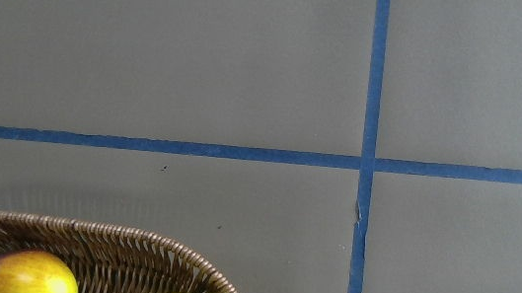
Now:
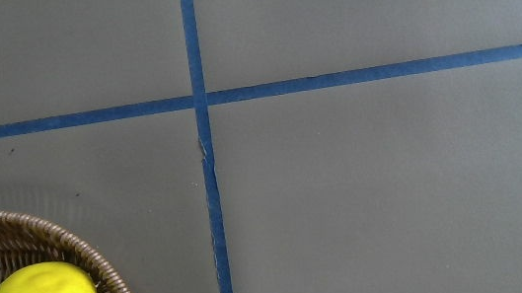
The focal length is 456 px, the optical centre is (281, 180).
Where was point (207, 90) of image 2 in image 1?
[377, 155]
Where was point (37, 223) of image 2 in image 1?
[190, 255]
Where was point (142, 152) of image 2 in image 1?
[296, 201]
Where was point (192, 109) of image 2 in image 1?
[357, 171]
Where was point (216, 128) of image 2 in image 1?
[377, 196]
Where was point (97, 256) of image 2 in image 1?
out of view
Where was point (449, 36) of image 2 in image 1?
out of view
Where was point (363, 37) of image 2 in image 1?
out of view
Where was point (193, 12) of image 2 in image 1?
[382, 75]
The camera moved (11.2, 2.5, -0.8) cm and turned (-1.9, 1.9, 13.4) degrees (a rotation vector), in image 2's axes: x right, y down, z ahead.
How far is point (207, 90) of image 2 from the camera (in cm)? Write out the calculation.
In image 1: (377, 155)
Lens distortion: small
Without the rotation = (377, 155) rotated by (1.9, -1.9, -13.4) degrees = (352, 120)
Parallax in x = 352 - 207 = 145 px
Pixels from centre = 352 - 281 = 71 px
Depth = (focal length · move right - pixels from centre · move ahead) / parallax = (456 · 11.2 - 71 · (-0.8)) / 145 = (5107.2 - (-56.8)) / 145 = 5164 / 145 = 35.6 cm
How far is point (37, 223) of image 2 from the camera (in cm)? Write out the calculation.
In image 1: (190, 255)
Lens distortion: small
Without the rotation = (190, 255) rotated by (1.9, -1.9, -13.4) degrees = (193, 261)
Parallax in x = 193 - 37 = 156 px
Pixels from centre = 193 - 281 = -88 px
Depth = (focal length · move right - pixels from centre · move ahead) / parallax = (456 · 11.2 - (-88) · (-0.8)) / 156 = (5107.2 - 70.4) / 156 = 5036.8 / 156 = 32.3 cm
